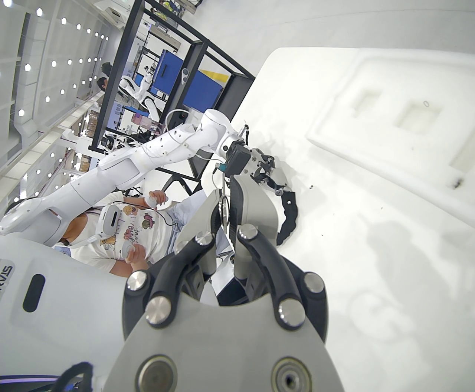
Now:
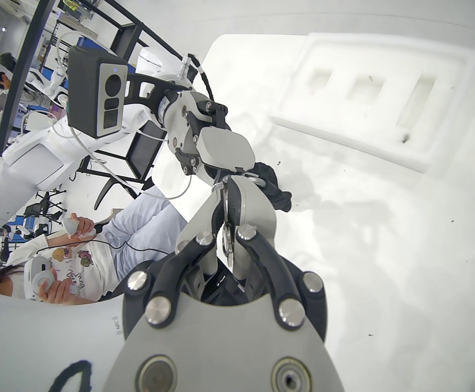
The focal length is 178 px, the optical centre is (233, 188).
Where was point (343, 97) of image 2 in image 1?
[390, 123]
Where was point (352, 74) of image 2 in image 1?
[405, 97]
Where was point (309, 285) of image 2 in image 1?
on the gripper
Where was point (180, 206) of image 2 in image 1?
hidden
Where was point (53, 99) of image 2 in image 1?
[141, 102]
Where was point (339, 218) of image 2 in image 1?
[365, 259]
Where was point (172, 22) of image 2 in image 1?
[243, 29]
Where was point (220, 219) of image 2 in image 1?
on the gripper
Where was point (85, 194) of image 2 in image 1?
[157, 182]
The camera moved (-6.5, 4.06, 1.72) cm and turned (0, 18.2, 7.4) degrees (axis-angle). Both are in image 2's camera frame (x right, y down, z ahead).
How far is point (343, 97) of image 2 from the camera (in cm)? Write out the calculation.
In image 1: (390, 123)
Lens distortion: too large to triangulate
Estimated depth ≈ 33.3 cm
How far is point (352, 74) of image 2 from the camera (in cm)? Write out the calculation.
In image 1: (405, 97)
Lens distortion: too large to triangulate
Estimated depth ≈ 32.7 cm
